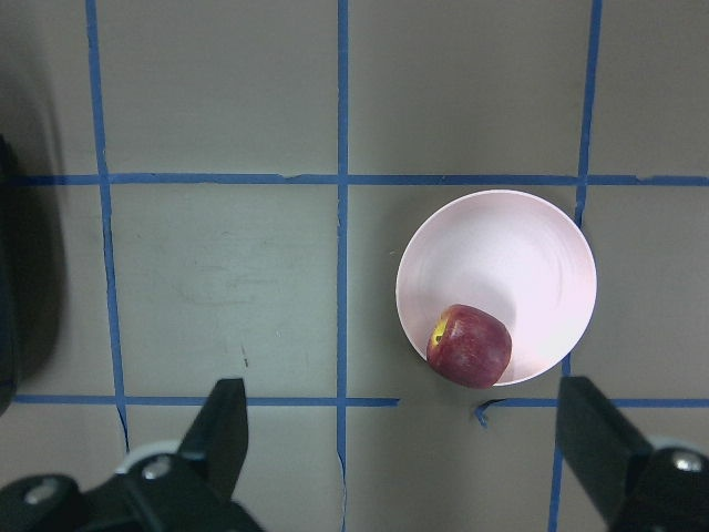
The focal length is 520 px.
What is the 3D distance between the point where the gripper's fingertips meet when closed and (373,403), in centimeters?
40.3

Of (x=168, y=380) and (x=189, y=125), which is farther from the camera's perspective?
(x=168, y=380)

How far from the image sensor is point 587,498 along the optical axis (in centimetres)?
56.9

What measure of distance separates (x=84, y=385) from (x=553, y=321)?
48.9cm

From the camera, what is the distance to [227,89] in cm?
49.0

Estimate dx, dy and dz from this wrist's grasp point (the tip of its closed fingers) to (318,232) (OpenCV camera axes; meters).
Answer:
(-0.056, -0.070, 0.356)

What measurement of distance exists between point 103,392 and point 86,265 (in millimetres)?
137

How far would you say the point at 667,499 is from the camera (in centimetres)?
8.8

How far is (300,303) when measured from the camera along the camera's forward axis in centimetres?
52.8

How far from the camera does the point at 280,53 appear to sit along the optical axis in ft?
1.590

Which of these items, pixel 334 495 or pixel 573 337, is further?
pixel 334 495

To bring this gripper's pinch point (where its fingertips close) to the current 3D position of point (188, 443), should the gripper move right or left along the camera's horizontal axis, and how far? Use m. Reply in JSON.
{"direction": "left", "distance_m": 0.049}

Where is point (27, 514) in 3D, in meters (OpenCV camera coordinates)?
(-0.057, 0.043, 0.087)

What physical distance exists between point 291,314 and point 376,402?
0.425ft

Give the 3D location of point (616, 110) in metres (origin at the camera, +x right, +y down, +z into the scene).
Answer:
(0.242, -0.147, 0.495)

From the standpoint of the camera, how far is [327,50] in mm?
484

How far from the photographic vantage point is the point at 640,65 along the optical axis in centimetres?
48.8

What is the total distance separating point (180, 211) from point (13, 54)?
8.18 inches

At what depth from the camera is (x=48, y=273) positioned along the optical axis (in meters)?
0.520

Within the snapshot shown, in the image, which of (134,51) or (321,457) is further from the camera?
(321,457)

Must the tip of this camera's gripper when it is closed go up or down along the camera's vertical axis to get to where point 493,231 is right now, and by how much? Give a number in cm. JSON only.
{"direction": "up", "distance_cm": 7.1}

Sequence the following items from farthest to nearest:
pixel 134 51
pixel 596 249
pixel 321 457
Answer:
1. pixel 321 457
2. pixel 596 249
3. pixel 134 51

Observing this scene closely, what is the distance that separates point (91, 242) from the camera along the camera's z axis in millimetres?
515

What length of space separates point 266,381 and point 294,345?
0.164 ft

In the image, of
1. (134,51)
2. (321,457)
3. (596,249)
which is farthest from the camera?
(321,457)

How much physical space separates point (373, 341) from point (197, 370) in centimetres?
18.6

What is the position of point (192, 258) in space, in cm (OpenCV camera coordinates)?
(-17.2, -0.5, 51.9)
